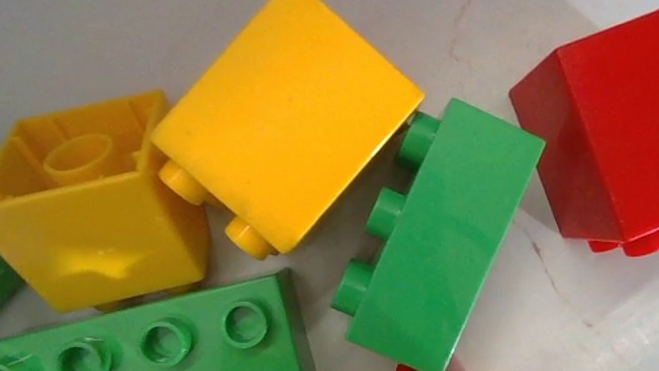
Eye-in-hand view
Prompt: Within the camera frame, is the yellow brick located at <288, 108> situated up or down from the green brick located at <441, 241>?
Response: up

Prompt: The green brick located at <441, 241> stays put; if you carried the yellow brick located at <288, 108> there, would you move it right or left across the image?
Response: right

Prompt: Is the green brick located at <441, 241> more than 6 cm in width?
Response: no

